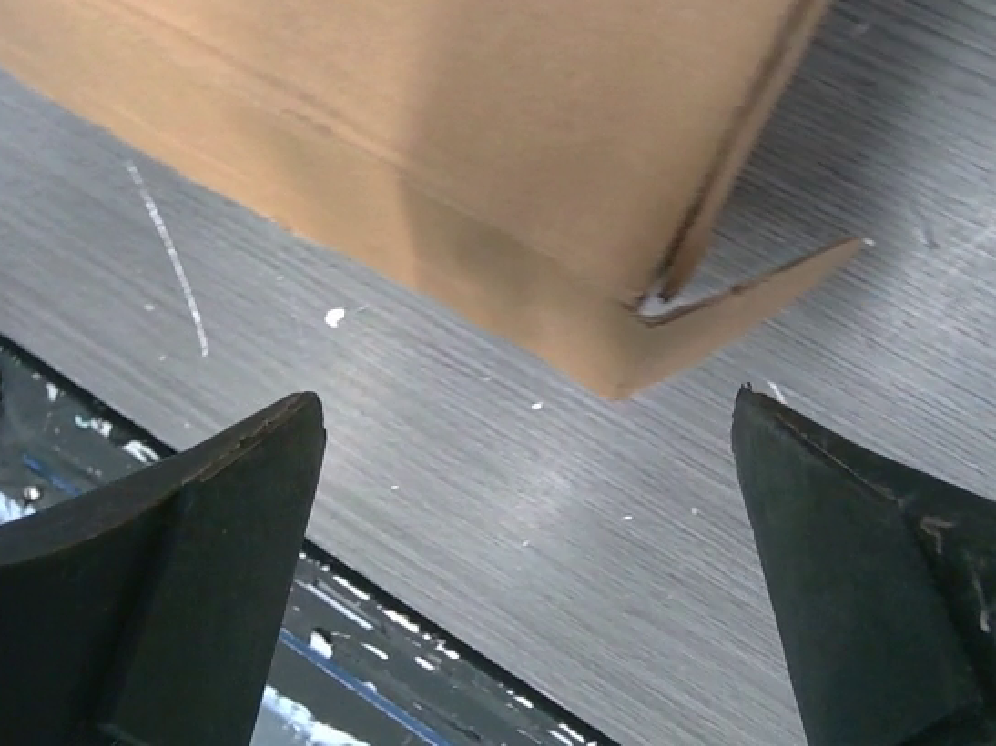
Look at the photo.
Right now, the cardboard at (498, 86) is 6.3 cm from the gripper tips.
